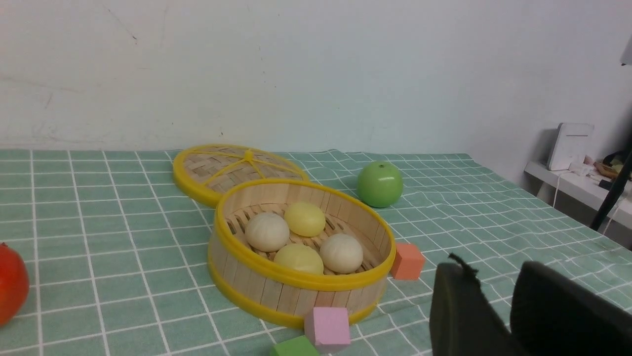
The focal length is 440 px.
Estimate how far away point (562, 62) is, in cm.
122.7
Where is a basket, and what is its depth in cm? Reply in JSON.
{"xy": [277, 292], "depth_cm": 45.0}
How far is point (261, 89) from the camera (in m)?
0.818
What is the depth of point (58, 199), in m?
0.558
